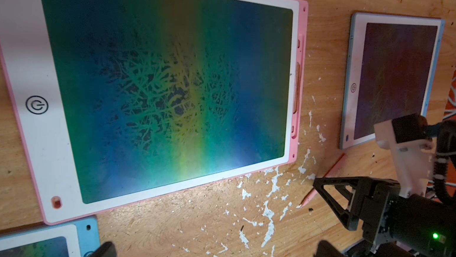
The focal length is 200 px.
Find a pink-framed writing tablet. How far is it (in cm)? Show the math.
Location: (162, 83)
Endpoints: (11, 96), (298, 21)
Size in the image = √((298 − 11)² + (96 − 21)²) = 297 px
Real size ≈ 27.8 cm
Distance = focal length × real size ÷ size in the image = 200 × 27.8 ÷ 297 = 18.7 cm
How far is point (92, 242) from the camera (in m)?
0.18
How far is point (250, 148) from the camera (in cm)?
24.2
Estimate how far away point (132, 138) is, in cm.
18.2
